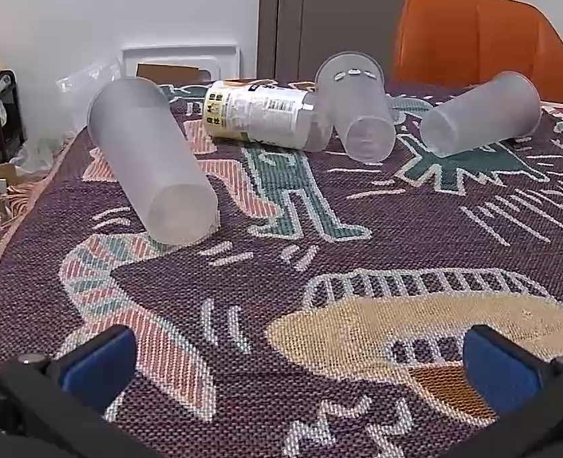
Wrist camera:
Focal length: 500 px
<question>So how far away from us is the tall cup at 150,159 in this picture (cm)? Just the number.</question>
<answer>35.7</answer>
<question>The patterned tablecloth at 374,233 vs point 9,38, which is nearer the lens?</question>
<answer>patterned tablecloth at 374,233</answer>
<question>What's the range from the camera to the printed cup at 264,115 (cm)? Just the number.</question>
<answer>48.0</answer>
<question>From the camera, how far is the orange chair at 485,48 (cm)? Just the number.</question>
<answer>99.1</answer>
